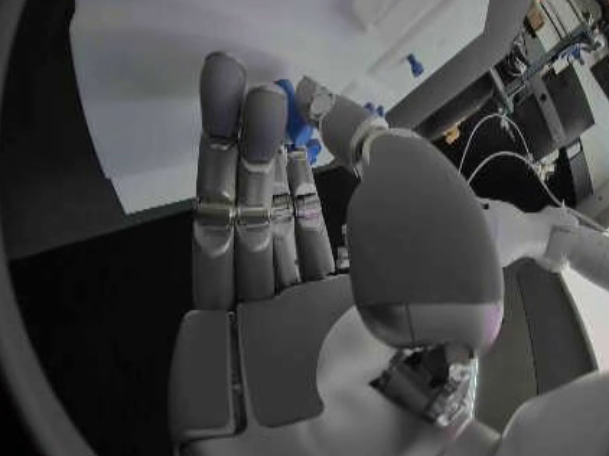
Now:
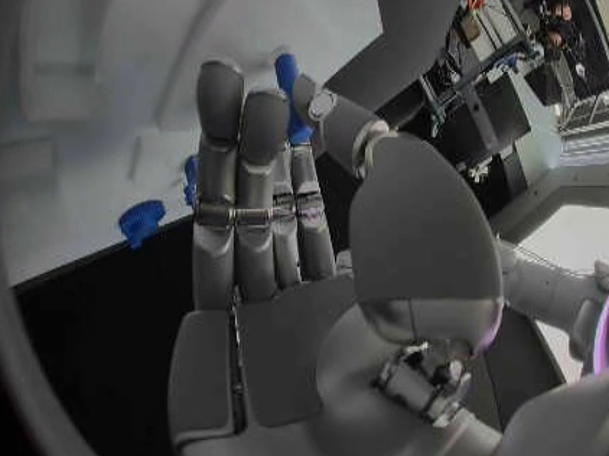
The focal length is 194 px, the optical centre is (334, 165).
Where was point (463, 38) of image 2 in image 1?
[529, 27]
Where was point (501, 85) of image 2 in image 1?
[566, 77]
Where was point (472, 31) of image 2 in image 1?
[537, 20]
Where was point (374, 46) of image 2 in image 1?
[474, 42]
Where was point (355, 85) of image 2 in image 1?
[454, 71]
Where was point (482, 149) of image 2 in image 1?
[550, 142]
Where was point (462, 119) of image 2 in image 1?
[530, 110]
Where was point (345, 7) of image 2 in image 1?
[470, 20]
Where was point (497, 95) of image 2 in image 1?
[563, 87]
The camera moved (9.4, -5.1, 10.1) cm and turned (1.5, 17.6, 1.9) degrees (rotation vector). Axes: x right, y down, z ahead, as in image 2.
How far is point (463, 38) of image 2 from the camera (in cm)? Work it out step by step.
Match in image 1: (529, 27)
Lens distortion: too large to triangulate
Depth ≈ 85.1 cm
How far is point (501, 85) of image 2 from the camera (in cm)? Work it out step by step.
Match in image 1: (566, 77)
Lens distortion: too large to triangulate
Depth ≈ 78.6 cm
